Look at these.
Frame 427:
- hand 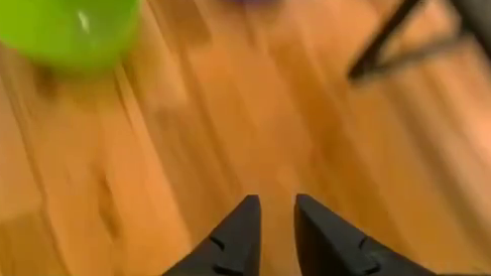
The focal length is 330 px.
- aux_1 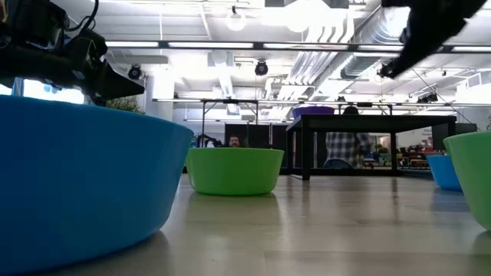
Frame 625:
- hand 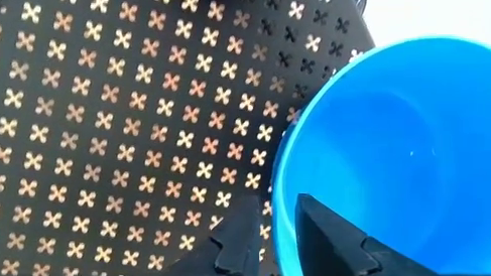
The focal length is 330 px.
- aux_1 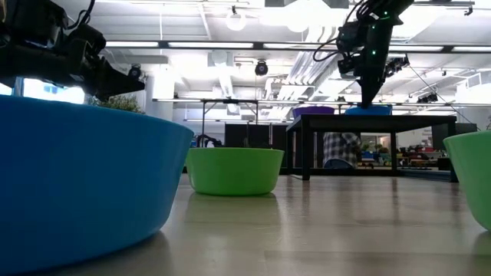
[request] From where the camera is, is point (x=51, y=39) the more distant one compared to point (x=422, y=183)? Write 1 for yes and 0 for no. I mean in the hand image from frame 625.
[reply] 0
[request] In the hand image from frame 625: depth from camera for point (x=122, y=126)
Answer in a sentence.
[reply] Along the camera's viewing axis, point (x=122, y=126) is 6.6 inches out.
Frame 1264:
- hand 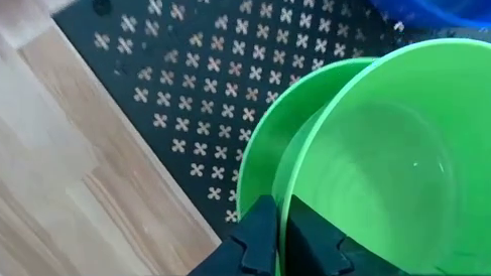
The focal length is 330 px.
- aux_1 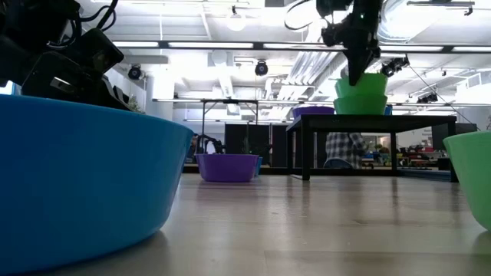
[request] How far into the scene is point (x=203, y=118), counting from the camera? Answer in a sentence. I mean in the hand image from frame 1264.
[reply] The range from the camera to point (x=203, y=118) is 6.9 inches.
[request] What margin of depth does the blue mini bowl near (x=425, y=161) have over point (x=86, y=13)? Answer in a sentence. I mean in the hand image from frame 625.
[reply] The front-to-back separation from point (x=86, y=13) back to the blue mini bowl near (x=425, y=161) is 2.2 inches.
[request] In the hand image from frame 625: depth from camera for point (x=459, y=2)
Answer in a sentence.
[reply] The z-distance from the camera to point (x=459, y=2) is 12.0 inches.
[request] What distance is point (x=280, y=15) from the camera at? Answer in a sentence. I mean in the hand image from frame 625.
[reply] Along the camera's viewing axis, point (x=280, y=15) is 7.1 inches out.
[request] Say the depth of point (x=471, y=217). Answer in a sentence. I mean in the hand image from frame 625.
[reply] Looking through the camera, point (x=471, y=217) is about 7.7 inches away.
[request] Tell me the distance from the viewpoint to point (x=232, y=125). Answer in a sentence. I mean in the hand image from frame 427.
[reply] In camera coordinates, point (x=232, y=125) has a depth of 11.3 inches.
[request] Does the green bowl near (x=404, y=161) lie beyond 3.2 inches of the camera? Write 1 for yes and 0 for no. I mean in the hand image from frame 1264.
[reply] 1
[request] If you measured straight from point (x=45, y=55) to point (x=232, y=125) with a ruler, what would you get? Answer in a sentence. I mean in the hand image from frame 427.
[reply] A straight line from point (x=45, y=55) to point (x=232, y=125) would be 6.0 inches long.
